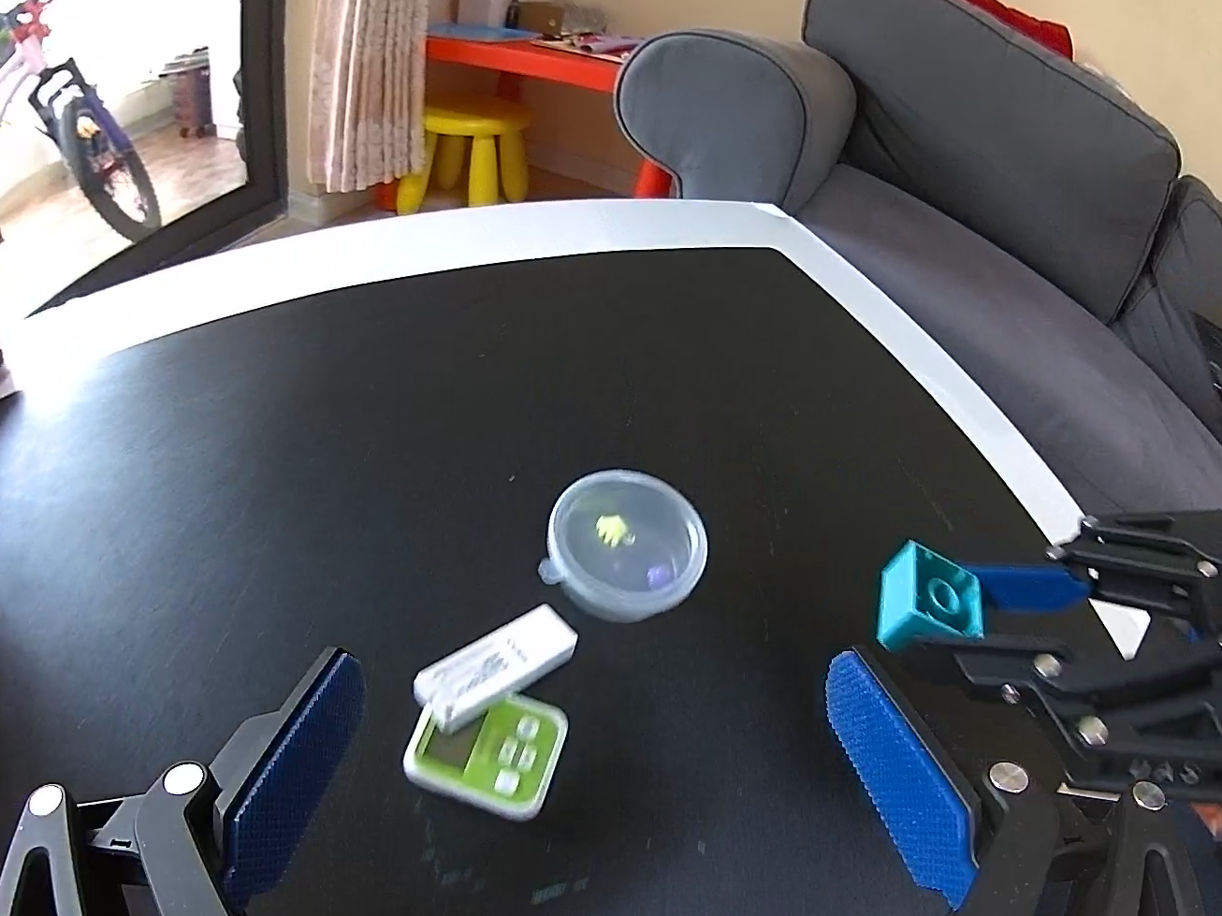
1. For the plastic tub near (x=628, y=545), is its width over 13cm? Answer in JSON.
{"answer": false}
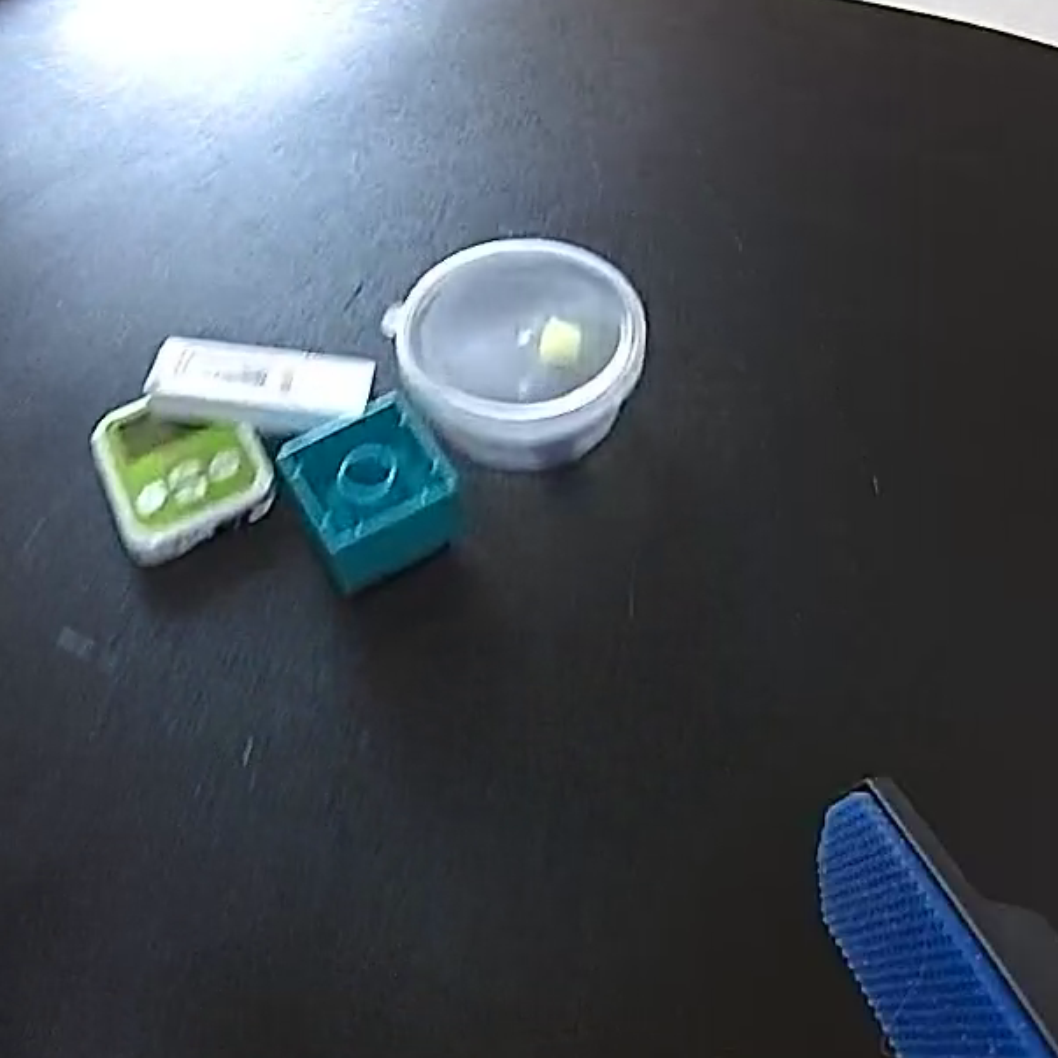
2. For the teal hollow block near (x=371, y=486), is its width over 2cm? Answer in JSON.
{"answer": true}
